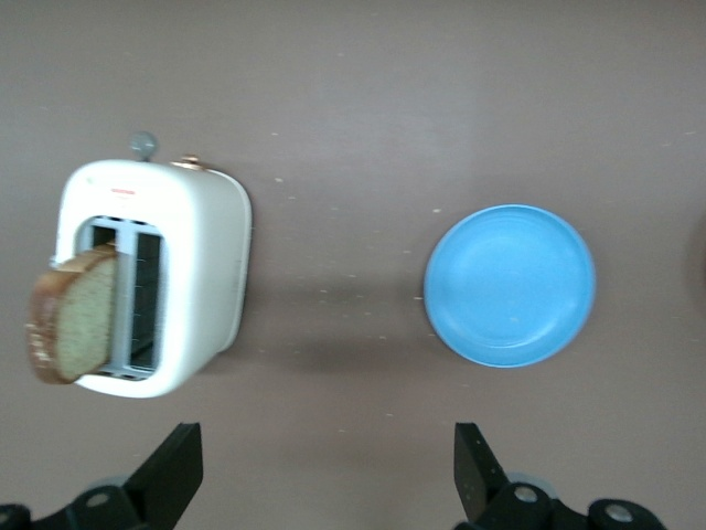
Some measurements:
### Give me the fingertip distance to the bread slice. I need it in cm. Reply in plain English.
Straight-line range from the fingertips to the bread slice: 28 cm.

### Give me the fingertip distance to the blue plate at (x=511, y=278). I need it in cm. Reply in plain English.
Straight-line range from the fingertips to the blue plate: 42 cm.

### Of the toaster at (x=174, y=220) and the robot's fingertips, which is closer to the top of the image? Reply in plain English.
The toaster at (x=174, y=220) is nearer the top of the image than the robot's fingertips.

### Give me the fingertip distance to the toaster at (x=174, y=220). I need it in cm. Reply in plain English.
Straight-line range from the fingertips to the toaster: 28 cm.

